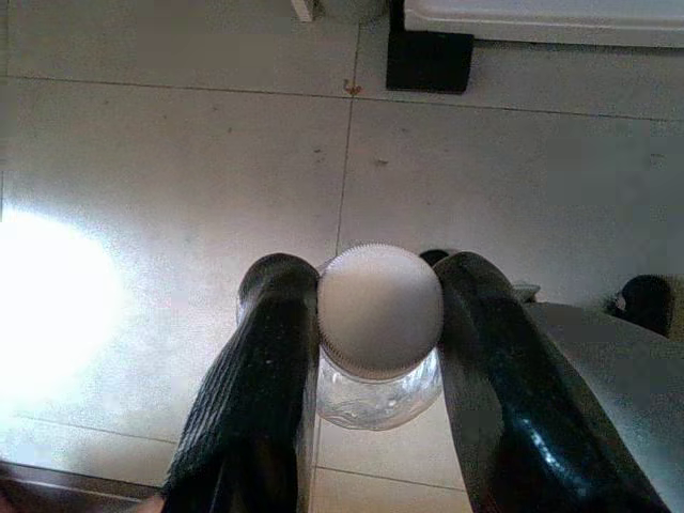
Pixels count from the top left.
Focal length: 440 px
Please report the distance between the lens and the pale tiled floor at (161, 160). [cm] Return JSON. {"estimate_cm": 70.2}
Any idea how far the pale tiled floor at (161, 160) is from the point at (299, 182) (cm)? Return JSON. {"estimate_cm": 23.4}
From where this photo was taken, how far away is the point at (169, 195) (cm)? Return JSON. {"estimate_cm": 70.4}
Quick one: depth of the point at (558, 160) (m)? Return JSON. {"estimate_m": 0.625}
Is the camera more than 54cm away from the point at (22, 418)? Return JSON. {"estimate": true}
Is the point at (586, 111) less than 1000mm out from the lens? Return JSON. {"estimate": true}
